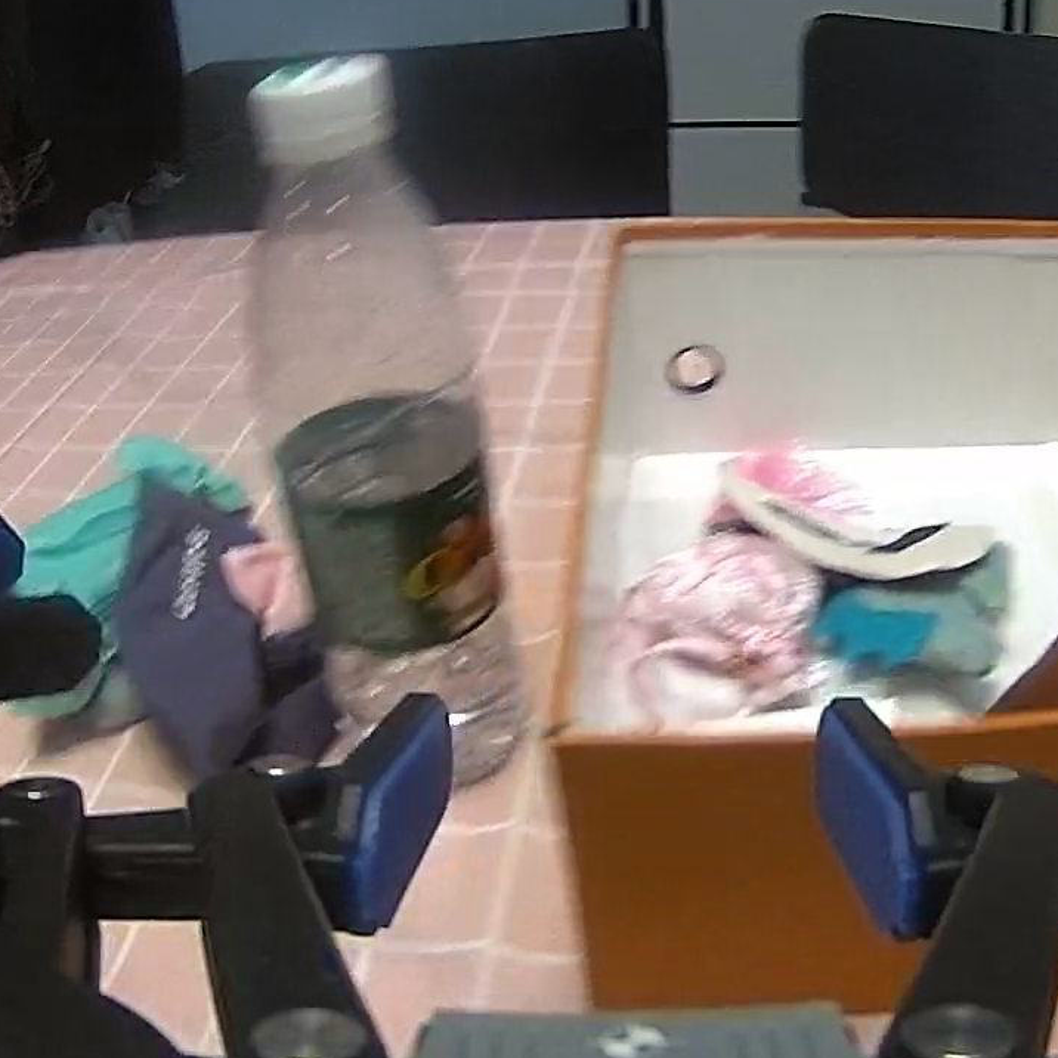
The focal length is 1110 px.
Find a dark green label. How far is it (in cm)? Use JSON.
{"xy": [387, 489], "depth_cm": 29.3}
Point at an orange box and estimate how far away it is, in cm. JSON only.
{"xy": [1004, 362], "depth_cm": 49.9}
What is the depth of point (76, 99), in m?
2.936
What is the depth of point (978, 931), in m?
0.071
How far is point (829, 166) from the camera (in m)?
0.889
